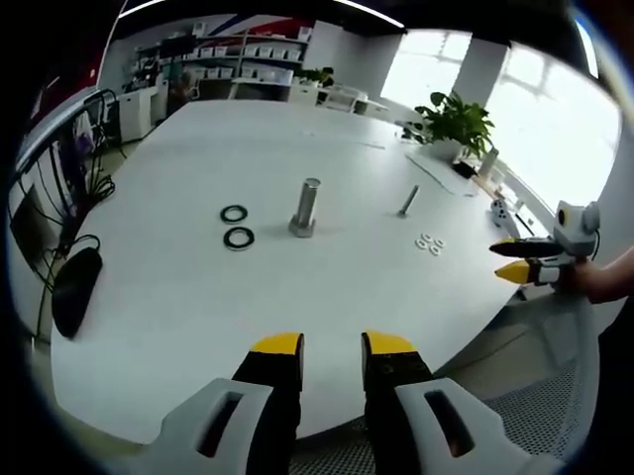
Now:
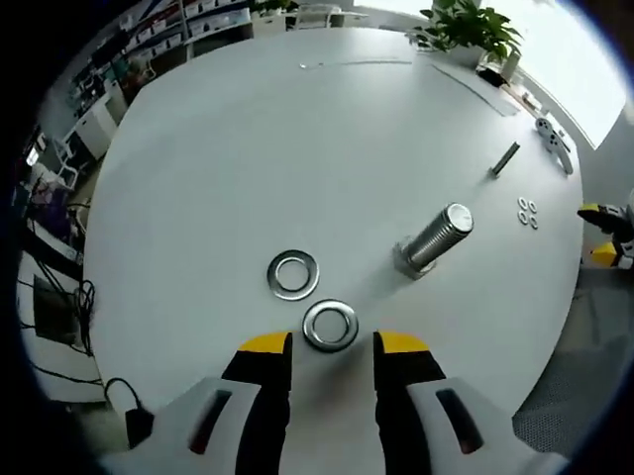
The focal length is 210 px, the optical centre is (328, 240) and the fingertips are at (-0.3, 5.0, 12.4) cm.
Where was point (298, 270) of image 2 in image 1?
[236, 215]
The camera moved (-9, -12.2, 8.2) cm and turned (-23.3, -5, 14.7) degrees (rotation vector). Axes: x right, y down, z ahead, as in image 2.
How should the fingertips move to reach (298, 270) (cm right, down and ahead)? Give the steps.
Match in image 1: (236, 215)
Lens distortion: small
With the camera's turn undone = (236, 215) rotated by (23.3, 5, -14.7) degrees = (233, 148)
Parallax in y = 148 - 270 = -122 px
Pixels from centre = 148 - 240 = -92 px
Depth = (focal length * move down - pixels from centre * move ahead) / parallax = (210 * (-12.2) - (-92) * 8.2) / (-122) = (-2562 - (-754.4)) / (-122) = -1807.6 / (-122) = 14.8 cm
Right of the camera = (x - centre x) * depth / focal length = (298 - 328) * 14.8 / 210 = -2.1 cm
Down from the camera = (y - centre y) * depth / focal length = (270 - 240) * 14.8 / 210 = 2.1 cm
From the fingertips = (right, down, depth) - fingertips = (-2.1, 2.1, 14.8) - (-0.3, 5.0, 12.4) = (-1.8, -2.9, 2.4) cm
Is that point where the fingertips would close? no
